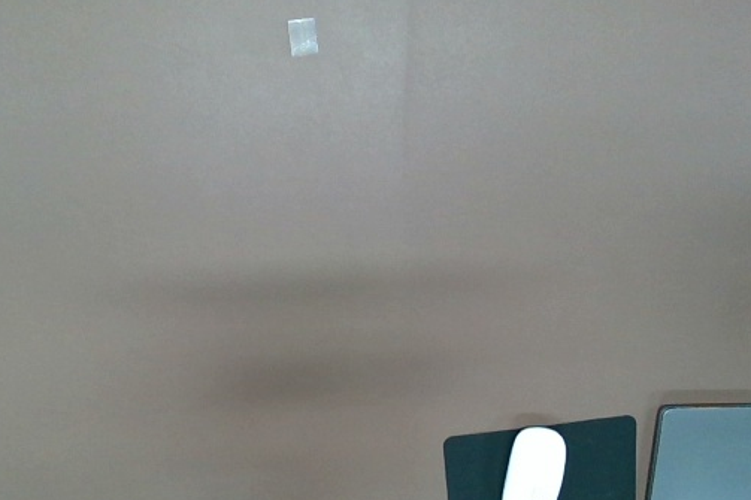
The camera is 0.56 m above the table.
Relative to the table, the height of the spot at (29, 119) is 0.00 m.
